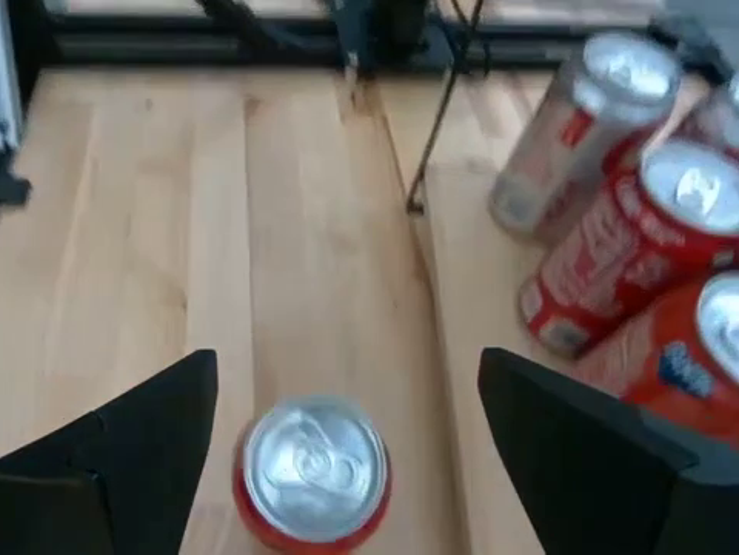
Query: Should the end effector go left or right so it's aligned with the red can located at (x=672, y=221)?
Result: right
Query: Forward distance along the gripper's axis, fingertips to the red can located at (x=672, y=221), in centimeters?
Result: 11.2
